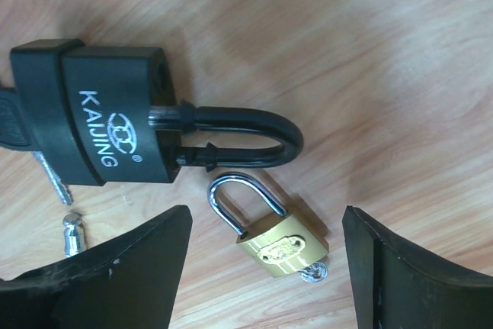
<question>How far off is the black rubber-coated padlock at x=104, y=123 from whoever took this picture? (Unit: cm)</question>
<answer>11.8</answer>
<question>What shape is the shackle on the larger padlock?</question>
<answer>A U shape</answer>
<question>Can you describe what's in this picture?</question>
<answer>Two padlocks, a big black one and a little brass one, lie on a wood-grain surface with some small silver metal pieces nearby and two dark gripper fingers at the bottom edge.</answer>
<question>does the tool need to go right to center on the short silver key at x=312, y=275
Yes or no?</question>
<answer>Yes</answer>
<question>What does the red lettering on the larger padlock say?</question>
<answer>The lettering is white, not red, and it says KAIJING.</answer>
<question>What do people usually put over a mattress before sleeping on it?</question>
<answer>A fitted sheet</answer>
